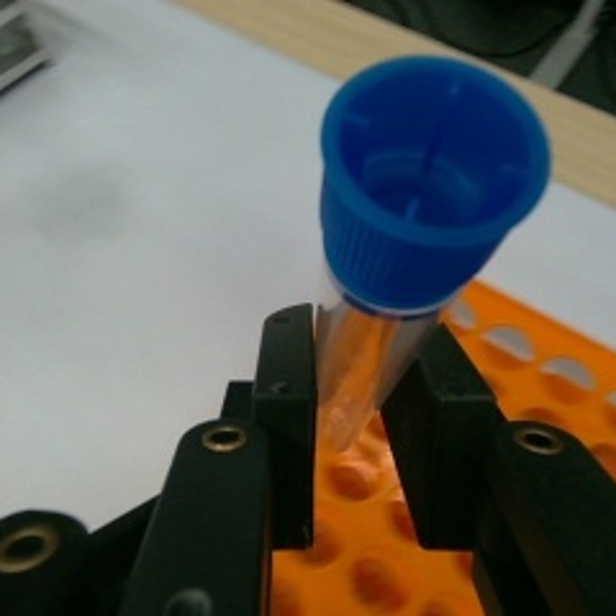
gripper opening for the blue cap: 1.9 cm.
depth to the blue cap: 5.7 cm.
